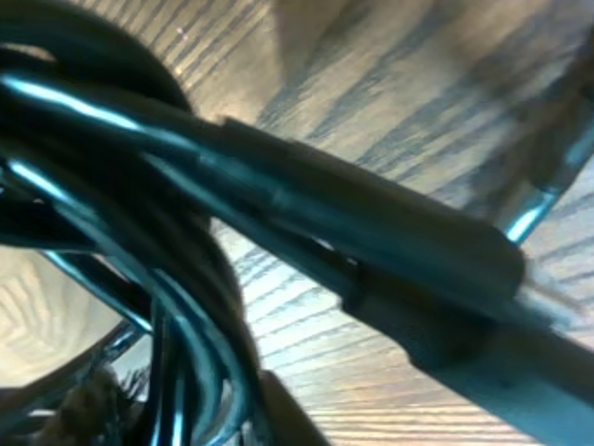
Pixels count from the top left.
Question: Which lies at the greater depth: the point at (61, 220) or the point at (405, 373)?
Answer: The point at (405, 373).

Question: Determine whether the point at (223, 422) is positioned farther from the camera than the point at (35, 154).
Answer: Yes.

Question: Measure the point at (35, 154) to the point at (202, 84), straight line.
Answer: 6.0 cm.

Question: For this photo, is the point at (284, 439) or the point at (202, 84) closer to the camera?
Answer: The point at (284, 439).

Question: In this picture, how far from the camera is the point at (175, 237)?
Answer: 7.5 cm.

Question: Straight-line distance, the point at (61, 220) to the point at (223, 422)?
Answer: 4.2 cm.

Question: Say how far the point at (284, 439) is from the point at (405, 373).
Answer: 11.6 cm.

